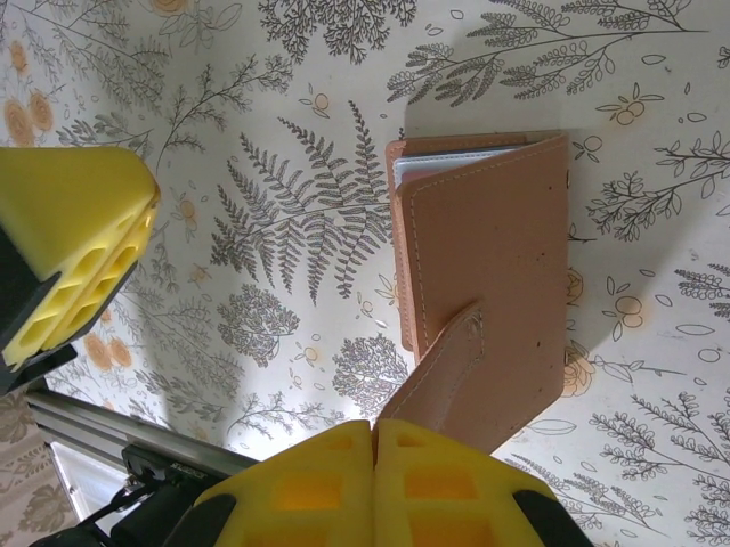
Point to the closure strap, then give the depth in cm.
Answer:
(439, 370), 11.9 cm

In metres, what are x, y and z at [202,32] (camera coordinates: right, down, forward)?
(-0.087, -0.127, 0.233)

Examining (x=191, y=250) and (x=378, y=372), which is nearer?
(x=378, y=372)

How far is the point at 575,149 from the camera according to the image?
0.541 feet

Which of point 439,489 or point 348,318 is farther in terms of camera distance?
point 348,318

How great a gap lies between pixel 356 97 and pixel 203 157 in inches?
4.36

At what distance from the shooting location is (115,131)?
0.969ft

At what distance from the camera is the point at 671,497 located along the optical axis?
190 mm

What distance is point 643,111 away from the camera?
15.1cm

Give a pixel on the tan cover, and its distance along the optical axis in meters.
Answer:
(491, 251), 0.141 meters

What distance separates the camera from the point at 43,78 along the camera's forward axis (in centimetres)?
31.6

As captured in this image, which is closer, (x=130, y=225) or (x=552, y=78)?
(x=130, y=225)

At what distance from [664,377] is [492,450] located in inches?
2.99

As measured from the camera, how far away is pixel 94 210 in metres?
0.114

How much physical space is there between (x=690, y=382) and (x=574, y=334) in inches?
1.76

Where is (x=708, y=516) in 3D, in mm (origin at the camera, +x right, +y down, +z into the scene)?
(143, 102, 185)

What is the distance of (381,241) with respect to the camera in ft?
0.722

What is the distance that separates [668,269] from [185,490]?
0.391m

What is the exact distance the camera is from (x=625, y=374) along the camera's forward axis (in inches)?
7.17
